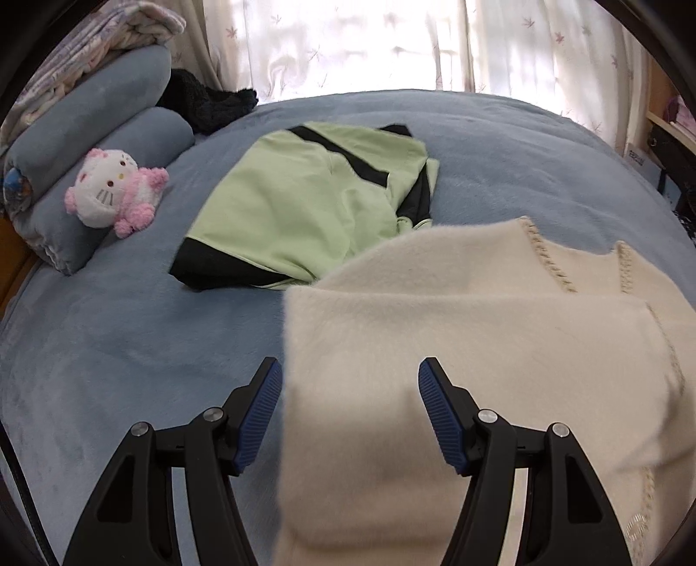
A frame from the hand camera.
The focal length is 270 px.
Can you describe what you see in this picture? Two black gripper fingers with blue pads reach over a bed with a grey-blue cover, where a folded cream garment, a light green and black garment and a white and pink plush toy lie in front of a bright curtained window.
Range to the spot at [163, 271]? About 29.0 centimeters.
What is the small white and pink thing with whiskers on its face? A plush cat toy
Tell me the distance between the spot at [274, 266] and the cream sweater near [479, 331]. About 18.1 centimeters.
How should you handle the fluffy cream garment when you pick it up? Grip it gently by a folded edge and lift slowly so the soft knit doesn't snag or come unfolded.
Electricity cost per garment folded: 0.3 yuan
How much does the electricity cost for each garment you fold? It costs 0.3 yuan per garment folded.
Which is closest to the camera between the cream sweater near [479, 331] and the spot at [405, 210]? The cream sweater near [479, 331].
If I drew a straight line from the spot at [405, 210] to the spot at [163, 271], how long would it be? About 30.3 centimeters.
